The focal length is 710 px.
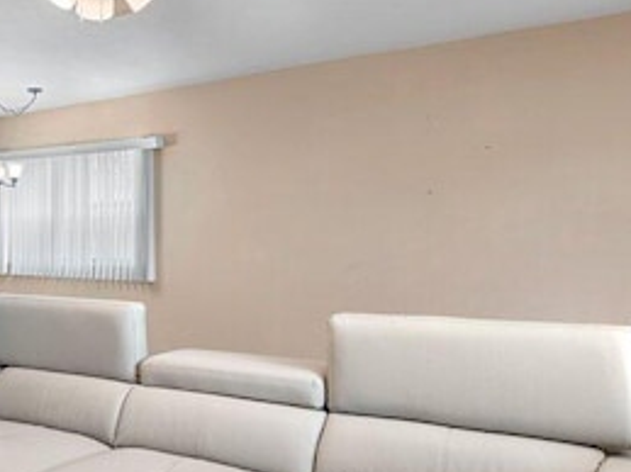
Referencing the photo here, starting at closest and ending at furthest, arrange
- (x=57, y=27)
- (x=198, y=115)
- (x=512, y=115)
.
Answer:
(x=57, y=27), (x=512, y=115), (x=198, y=115)

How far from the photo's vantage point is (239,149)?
557 centimetres

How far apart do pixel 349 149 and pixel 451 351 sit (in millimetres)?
3053

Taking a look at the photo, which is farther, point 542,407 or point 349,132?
point 349,132

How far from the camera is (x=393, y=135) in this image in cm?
508

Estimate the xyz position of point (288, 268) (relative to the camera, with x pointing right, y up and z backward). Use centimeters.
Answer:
(-23, -25, -537)

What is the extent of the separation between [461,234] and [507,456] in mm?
2811

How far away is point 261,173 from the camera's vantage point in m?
5.49

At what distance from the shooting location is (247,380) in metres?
2.49

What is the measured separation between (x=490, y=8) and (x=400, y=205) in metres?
1.36

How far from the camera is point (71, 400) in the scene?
2.68 meters

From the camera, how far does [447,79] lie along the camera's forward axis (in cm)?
494

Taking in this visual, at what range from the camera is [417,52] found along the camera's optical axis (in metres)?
5.03

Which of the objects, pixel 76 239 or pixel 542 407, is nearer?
pixel 542 407

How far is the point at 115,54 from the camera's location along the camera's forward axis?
15.4 ft

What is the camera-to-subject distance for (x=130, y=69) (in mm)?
5136

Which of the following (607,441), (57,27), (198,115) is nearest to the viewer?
(607,441)

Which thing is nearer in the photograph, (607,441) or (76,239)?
(607,441)

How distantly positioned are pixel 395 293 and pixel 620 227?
132 cm

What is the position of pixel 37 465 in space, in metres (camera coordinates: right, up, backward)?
(-0.93, -0.78, -2.24)

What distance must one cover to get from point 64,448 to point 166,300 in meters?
3.47

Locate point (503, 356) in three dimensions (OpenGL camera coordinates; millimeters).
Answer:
(516, -356, -2275)

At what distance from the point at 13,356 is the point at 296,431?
1.38 metres
